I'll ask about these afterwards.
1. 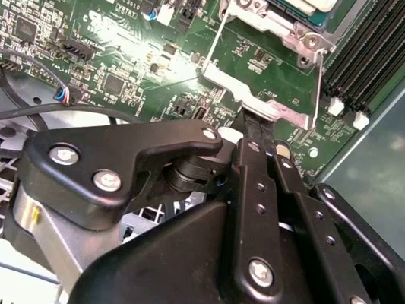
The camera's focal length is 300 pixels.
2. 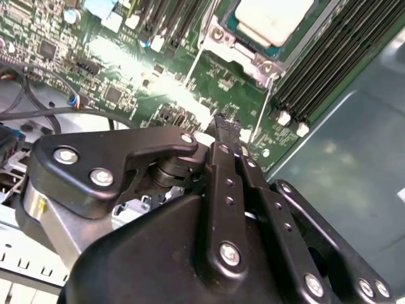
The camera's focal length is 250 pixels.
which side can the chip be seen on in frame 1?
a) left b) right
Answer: a
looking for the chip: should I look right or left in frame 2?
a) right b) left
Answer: b
